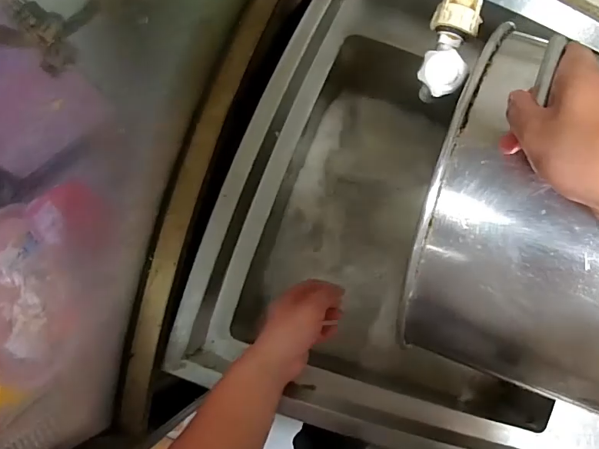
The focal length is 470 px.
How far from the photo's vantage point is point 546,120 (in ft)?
0.796

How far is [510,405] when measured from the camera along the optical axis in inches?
30.35

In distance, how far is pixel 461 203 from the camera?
43.3cm

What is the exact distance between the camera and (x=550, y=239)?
328 mm

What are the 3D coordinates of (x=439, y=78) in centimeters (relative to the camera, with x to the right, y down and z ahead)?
(11.1, -12.4, 36.9)

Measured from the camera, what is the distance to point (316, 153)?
85.1cm

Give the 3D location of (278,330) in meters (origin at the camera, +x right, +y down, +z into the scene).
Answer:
(-0.024, 0.113, 0.499)

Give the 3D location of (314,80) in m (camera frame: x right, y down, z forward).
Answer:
(0.016, -0.223, 0.706)

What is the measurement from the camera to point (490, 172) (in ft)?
1.138

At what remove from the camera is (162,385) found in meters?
0.632

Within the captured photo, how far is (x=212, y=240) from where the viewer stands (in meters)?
0.649

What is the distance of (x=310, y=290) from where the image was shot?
541 millimetres

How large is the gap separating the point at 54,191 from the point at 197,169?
546mm
